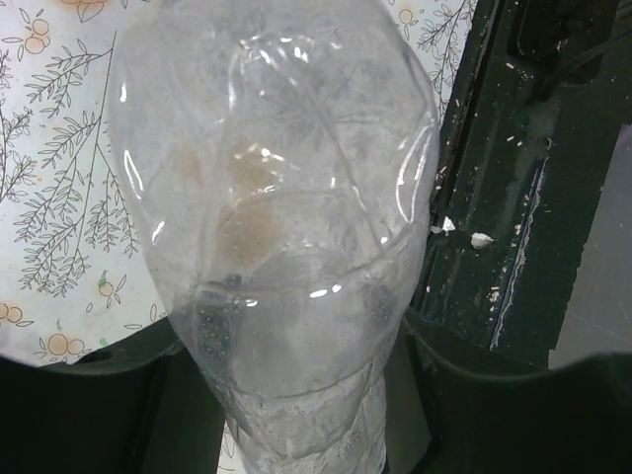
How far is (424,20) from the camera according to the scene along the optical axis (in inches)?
9.81

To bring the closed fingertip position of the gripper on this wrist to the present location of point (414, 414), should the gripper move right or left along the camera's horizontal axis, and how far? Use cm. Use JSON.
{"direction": "right", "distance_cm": 2.5}

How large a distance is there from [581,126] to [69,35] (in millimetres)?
340

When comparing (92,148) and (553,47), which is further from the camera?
(553,47)

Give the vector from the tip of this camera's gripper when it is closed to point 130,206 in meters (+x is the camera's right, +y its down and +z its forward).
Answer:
(-0.103, -0.038, 0.077)

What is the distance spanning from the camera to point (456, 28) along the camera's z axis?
254 mm

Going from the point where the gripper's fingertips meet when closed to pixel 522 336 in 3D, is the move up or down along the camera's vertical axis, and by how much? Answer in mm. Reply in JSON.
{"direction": "down", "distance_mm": 54}

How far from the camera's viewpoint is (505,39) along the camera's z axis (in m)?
0.27

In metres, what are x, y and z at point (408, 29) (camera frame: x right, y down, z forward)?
(0.065, -0.136, 0.248)

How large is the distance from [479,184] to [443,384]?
0.784 ft

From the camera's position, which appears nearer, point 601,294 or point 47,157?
point 47,157

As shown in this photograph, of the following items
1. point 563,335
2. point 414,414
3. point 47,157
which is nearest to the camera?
point 414,414

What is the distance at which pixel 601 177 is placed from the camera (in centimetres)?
28.7

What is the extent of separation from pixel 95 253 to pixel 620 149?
0.37 m

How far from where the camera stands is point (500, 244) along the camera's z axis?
0.919 ft

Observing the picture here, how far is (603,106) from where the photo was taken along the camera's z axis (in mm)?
281

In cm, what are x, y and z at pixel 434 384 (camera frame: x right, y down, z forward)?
(2.3, 2.6, 7.1)

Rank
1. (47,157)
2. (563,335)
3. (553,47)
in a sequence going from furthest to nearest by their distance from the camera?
(563,335)
(553,47)
(47,157)

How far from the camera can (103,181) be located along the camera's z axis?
0.732ft

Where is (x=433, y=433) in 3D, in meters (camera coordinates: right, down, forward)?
(0.023, 0.036, 0.071)

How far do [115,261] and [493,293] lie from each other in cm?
25.8

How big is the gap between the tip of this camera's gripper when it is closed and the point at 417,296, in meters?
0.15

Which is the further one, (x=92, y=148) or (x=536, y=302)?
(x=536, y=302)

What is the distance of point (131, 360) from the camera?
0.07 m

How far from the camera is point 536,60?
0.27 metres

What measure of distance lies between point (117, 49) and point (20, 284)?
145 mm

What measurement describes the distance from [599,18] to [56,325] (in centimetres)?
41.1
